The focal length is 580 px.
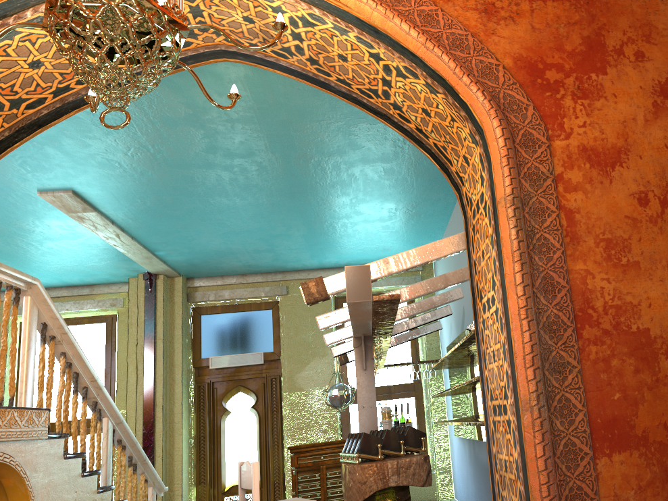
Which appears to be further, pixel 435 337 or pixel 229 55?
pixel 435 337

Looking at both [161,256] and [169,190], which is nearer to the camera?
[169,190]

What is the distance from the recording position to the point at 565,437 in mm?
2818

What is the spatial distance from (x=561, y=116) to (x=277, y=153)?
3.74m

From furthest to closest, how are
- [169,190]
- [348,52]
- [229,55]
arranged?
[169,190] > [229,55] > [348,52]

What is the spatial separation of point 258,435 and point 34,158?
239 inches

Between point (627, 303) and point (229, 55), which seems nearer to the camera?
point (627, 303)

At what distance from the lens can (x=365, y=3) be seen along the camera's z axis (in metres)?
3.57

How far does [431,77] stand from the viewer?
366 centimetres

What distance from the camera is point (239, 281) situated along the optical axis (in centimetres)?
1122

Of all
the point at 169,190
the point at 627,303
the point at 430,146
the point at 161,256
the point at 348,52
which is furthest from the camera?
the point at 161,256

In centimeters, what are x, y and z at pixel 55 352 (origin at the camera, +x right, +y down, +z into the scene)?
(-259, 100, 631)

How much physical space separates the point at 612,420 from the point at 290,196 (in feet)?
18.1

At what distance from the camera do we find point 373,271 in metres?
4.44

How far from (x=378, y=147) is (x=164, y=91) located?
2.13 meters

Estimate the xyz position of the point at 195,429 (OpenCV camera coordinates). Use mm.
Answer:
(-2315, 3154, 10781)

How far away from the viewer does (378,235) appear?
944cm

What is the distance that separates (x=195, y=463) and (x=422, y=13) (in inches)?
360

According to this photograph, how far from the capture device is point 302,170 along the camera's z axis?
6.99 m

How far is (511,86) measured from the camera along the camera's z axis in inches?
135

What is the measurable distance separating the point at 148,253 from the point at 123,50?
24.5 ft

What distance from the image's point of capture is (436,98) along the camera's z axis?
12.5 ft

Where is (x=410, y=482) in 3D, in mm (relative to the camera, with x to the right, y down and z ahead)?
(558, 1656, 4002)
